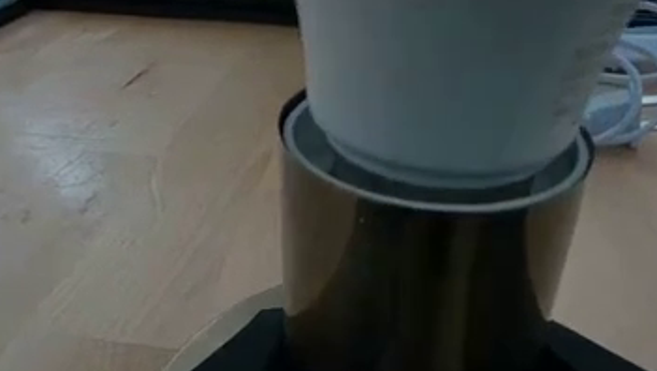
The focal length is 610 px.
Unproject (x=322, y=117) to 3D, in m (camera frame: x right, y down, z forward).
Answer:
(-0.001, -0.008, 0.069)

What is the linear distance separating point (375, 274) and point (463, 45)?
0.091 ft

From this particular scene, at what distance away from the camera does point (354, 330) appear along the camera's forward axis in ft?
0.246

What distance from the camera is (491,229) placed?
0.065 m

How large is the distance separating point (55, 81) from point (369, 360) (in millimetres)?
280

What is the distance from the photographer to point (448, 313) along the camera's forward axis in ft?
0.232

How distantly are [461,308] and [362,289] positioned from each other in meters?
0.012

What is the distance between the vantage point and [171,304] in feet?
0.537

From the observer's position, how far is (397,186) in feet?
0.218

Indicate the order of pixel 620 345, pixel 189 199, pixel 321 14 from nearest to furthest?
pixel 321 14
pixel 620 345
pixel 189 199

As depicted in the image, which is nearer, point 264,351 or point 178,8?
point 264,351

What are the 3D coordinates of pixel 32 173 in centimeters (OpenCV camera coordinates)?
(-10.8, -0.4, 22.5)

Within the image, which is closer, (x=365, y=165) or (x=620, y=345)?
(x=365, y=165)

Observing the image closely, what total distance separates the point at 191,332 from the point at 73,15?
32.5cm

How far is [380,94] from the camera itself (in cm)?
6.1

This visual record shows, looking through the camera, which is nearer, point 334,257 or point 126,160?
point 334,257

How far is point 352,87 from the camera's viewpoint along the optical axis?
0.063 meters

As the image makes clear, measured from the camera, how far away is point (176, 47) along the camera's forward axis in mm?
359

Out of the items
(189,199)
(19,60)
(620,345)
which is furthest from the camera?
(19,60)

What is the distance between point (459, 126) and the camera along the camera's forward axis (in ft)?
0.200

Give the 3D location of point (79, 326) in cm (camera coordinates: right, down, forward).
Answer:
(-6.4, 3.6, 15.5)

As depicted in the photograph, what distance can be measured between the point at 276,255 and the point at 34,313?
0.068m

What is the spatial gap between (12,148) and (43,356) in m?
0.123
